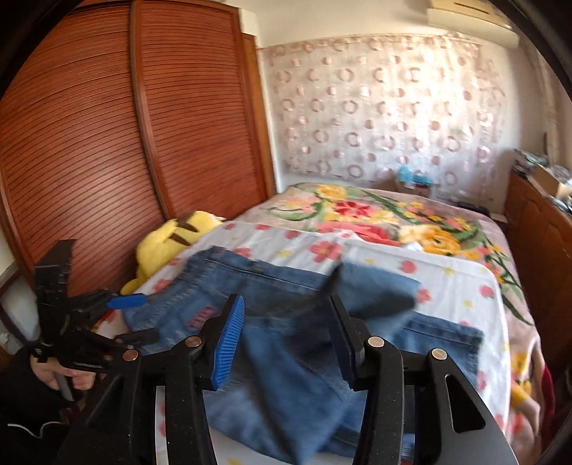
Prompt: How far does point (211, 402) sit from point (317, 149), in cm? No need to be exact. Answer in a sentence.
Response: Going straight from point (317, 149) to point (211, 402) covers 223 centimeters.

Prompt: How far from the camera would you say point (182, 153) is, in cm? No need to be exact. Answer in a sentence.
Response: In this image, the depth of point (182, 153) is roughly 91 centimeters.

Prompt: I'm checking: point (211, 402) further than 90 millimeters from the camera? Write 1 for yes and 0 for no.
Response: 1

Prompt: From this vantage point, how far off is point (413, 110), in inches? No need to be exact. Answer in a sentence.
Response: Point (413, 110) sits 55 inches from the camera.

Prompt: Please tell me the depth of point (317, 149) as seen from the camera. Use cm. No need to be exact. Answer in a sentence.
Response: The distance from the camera to point (317, 149) is 206 centimeters.

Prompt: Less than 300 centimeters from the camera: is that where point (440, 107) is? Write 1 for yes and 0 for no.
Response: 1

